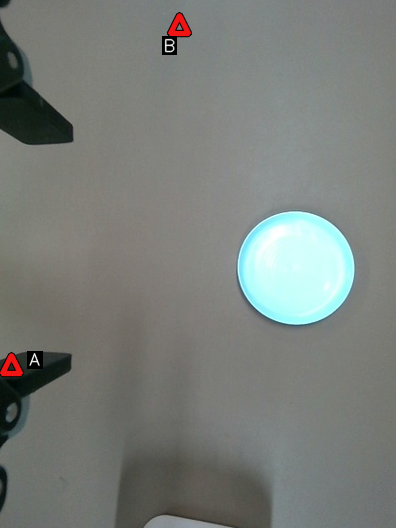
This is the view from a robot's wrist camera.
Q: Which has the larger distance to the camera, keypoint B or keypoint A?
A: keypoint B
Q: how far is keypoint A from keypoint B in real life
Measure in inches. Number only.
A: 28.7
